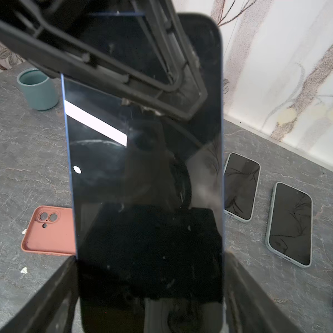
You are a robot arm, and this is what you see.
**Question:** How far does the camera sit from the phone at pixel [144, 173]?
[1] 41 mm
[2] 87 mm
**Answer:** [2]

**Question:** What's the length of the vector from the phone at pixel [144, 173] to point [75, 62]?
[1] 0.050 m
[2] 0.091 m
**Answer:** [1]

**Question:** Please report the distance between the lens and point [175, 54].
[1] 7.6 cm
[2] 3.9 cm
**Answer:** [1]

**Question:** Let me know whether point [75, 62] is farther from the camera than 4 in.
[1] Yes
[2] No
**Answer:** [2]

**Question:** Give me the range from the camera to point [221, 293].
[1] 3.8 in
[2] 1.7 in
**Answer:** [1]

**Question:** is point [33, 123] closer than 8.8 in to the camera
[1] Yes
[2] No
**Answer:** [2]

